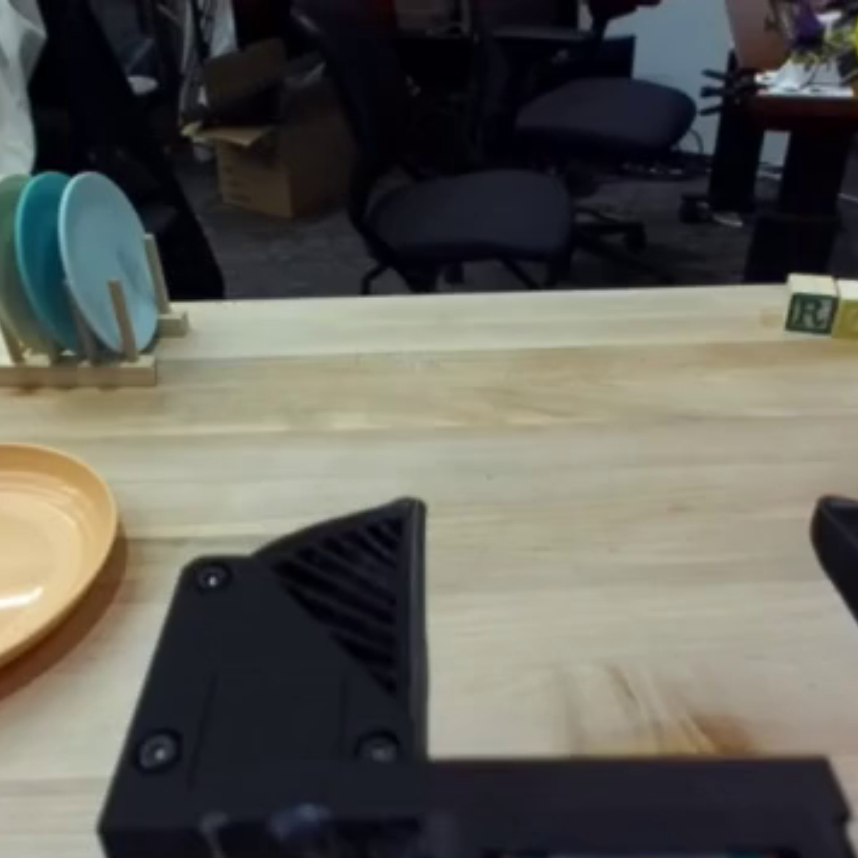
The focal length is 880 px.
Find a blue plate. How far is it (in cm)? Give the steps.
Pixel: (39, 262)
Edges: (38, 175), (52, 334)
Apparent size = √((52 − 38)² + (334 − 175)²) = 160 px
Physical size ≈ 10.2 cm
Depth = focal length × physical size ÷ apparent size = 880 × 10.2 ÷ 160 = 56.1 cm
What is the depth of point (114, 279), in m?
0.564
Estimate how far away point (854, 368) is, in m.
0.540
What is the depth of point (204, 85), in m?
2.611
